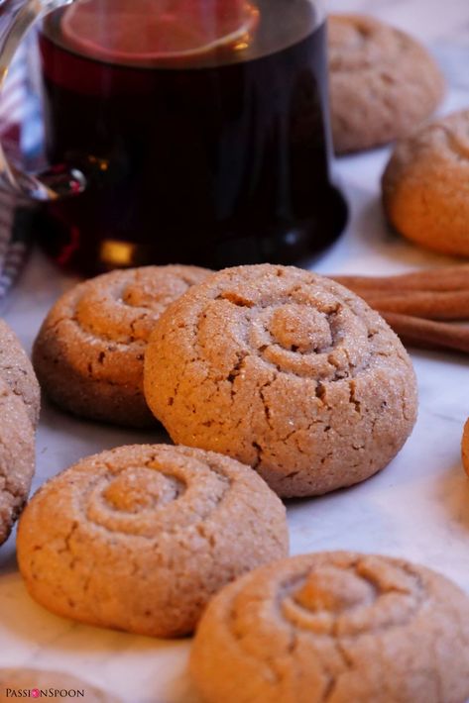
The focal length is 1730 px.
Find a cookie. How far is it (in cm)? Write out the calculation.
Location: (282, 377)
Edges: (155, 330), (412, 425)
Apparent span = sqrt((412 - 155)**2 + (425 - 330)**2) = 274 px
True span ~ 5.8 cm
Distance from the camera = focal length * true span / apparent span = 1730 * 5.8 / 274 = 36.6 cm
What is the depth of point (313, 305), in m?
0.38
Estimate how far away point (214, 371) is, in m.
0.36
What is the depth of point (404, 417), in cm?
37.1
